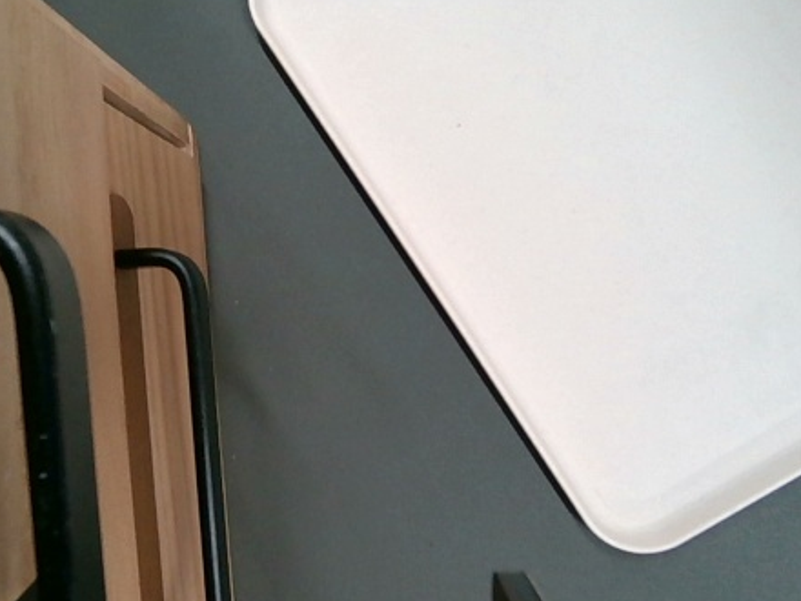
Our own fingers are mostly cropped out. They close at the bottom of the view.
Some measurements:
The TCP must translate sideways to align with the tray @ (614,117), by 159 mm right.
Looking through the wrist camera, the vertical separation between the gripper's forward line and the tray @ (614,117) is 143 mm up.
